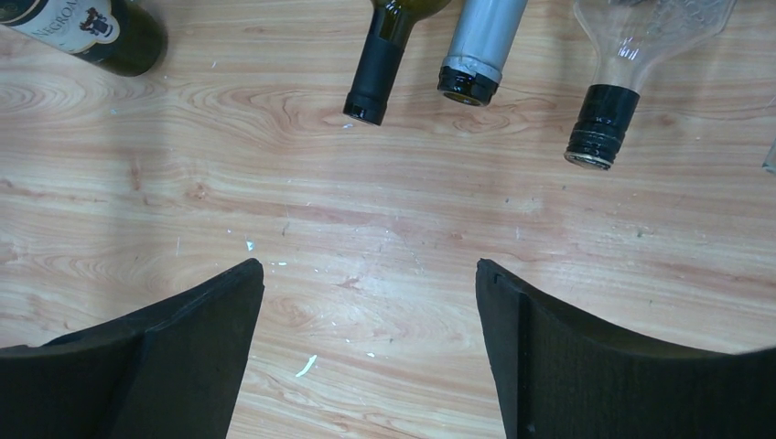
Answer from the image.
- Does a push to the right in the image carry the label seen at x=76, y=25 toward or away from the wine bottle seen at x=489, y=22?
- toward
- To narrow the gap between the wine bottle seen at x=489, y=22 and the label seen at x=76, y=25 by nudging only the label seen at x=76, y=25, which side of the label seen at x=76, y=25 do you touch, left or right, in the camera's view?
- left
